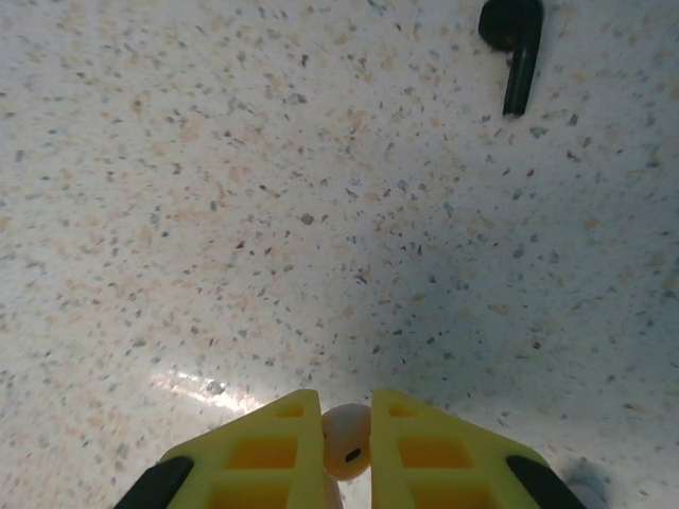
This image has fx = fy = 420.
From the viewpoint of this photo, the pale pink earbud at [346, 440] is 9 centimeters away.
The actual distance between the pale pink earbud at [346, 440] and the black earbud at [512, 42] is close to 11 centimeters.
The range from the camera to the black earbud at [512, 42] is 11 centimeters.
